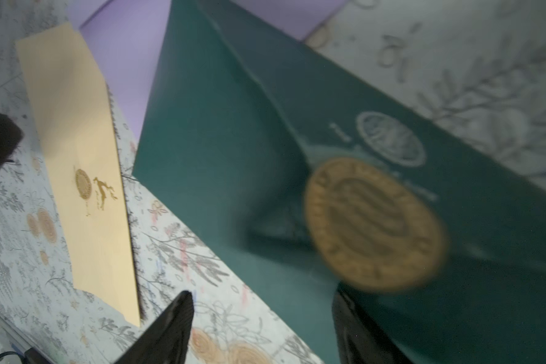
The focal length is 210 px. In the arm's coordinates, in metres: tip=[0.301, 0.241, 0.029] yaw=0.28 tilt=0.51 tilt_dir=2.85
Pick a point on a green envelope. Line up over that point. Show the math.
Green envelope: pixel (248, 101)
Going straight down, the gripper lands at: (276, 282)
Error right in the image ≈ -0.012 m
Error up in the image ≈ 0.084 m
Image right, in the arm's axes = (cos(yaw), sin(yaw)) = (cos(0.28), sin(0.28)) = (0.961, 0.276)
Image up, in the arm's axes = (-sin(yaw), cos(yaw)) = (-0.276, 0.961)
Move = error right * image right + error up * image up = -0.012 * (0.961, 0.276) + 0.084 * (-0.276, 0.961) = (-0.035, 0.077) m
Goal = tip + move = (0.301, 0.241) + (-0.035, 0.077) = (0.266, 0.318) m
Length of the move = sqrt((-0.035)^2 + 0.077^2) = 0.085 m
Already lined up (within 0.02 m)? 0.085 >= 0.02, so no
